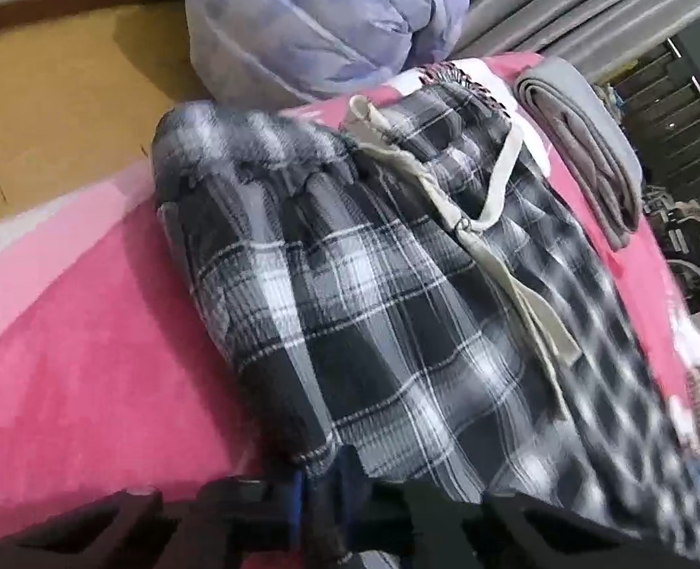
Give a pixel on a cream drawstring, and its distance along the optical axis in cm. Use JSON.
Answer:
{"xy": [501, 197], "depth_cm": 30.9}

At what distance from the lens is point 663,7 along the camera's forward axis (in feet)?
3.999

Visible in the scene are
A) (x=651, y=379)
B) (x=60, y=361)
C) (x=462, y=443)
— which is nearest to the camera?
(x=60, y=361)

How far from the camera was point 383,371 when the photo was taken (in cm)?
18.3

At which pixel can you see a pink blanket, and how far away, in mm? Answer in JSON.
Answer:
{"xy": [47, 390], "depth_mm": 117}

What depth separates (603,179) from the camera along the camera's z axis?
55.9 cm

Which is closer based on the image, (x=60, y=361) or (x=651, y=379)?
(x=60, y=361)

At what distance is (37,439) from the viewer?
109 mm

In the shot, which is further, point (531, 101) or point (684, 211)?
point (684, 211)

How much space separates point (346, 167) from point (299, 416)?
0.135m

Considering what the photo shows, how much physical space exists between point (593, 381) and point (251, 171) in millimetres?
280

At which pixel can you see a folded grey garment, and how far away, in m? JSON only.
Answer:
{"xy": [581, 143], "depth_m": 0.554}

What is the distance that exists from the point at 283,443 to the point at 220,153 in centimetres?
10.3

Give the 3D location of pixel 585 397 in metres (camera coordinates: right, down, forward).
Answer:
(0.160, 0.072, 0.305)

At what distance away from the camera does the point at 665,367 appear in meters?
0.582

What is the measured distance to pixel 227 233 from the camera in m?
0.153

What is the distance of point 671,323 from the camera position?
28.29 inches

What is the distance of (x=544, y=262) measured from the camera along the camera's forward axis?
343 mm

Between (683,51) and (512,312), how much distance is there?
11.089ft

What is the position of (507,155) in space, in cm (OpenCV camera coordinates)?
(11.4, -9.5, 34.2)
